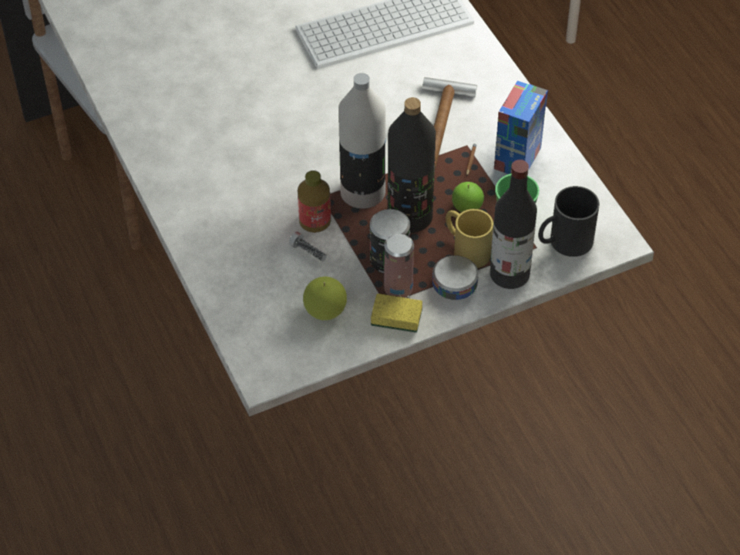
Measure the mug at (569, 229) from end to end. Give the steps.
Physical size ≈ 13.1 cm
Edges: (558, 252), (590, 190)
Size in the image = √((590 - 558)² + (252 - 190)²) = 70 px
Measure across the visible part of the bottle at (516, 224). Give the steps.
Physical size ≈ 7.3 cm
Edges: (494, 222), (535, 226)
Size in the image = √((535 - 494)² + (226 - 222)²) = 41 px
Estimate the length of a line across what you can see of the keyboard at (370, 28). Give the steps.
Physical size ≈ 35.7 cm
Edges: (305, 47), (462, 2)
Size in the image = √((462 - 305)² + (47 - 2)²) = 163 px
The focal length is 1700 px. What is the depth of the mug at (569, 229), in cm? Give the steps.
Distance from the camera = focal length × physical size / size in the image = 1700 × 13.1 / 70 = 318.1 cm
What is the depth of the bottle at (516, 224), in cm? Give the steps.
Distance from the camera = focal length × physical size / size in the image = 1700 × 7.3 / 41 = 302.7 cm
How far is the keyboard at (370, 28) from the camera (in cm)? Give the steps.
Distance from the camera = focal length × physical size / size in the image = 1700 × 35.7 / 163 = 372.3 cm
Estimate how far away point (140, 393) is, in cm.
413.0
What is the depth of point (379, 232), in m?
3.115
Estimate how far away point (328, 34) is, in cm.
357.3
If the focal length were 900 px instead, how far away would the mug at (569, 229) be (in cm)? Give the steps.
Distance from the camera = focal length × physical size / size in the image = 900 × 13.1 / 70 = 168.4 cm
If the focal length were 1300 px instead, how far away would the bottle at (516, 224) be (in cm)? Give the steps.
Distance from the camera = focal length × physical size / size in the image = 1300 × 7.3 / 41 = 231.5 cm
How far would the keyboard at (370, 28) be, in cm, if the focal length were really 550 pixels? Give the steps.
Distance from the camera = focal length × physical size / size in the image = 550 × 35.7 / 163 = 120.5 cm
